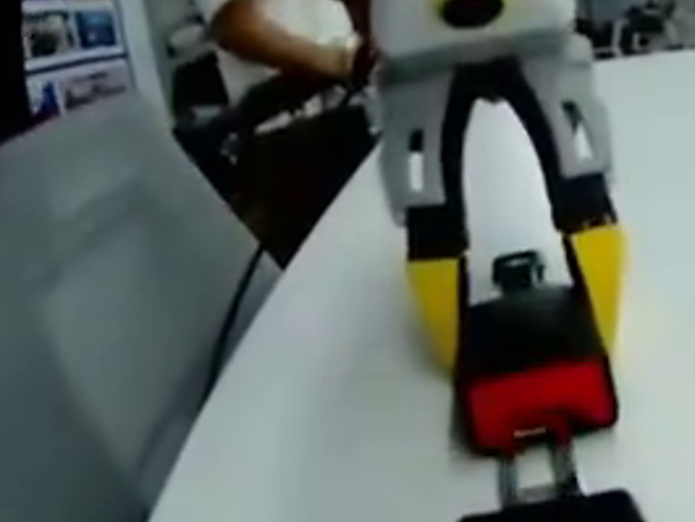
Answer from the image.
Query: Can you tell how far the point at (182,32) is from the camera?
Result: 235.0 cm
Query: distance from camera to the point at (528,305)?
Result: 19.3 cm
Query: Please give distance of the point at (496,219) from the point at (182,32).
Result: 241.1 cm
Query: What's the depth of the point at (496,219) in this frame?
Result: 37.4 cm
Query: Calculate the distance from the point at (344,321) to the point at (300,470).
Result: 11.6 cm
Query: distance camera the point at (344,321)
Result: 30.4 cm
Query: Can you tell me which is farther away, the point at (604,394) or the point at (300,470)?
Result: the point at (300,470)
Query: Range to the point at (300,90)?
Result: 125.4 cm
